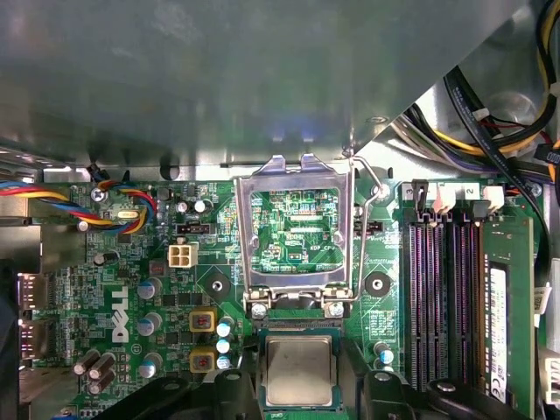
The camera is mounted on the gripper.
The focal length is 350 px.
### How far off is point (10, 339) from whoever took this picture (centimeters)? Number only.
11.1

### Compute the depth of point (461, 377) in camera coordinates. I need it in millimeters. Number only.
157

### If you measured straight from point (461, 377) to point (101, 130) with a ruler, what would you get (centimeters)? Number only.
17.8

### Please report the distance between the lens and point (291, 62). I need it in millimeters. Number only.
60

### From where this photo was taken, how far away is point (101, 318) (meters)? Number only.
0.163

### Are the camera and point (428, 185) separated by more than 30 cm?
no

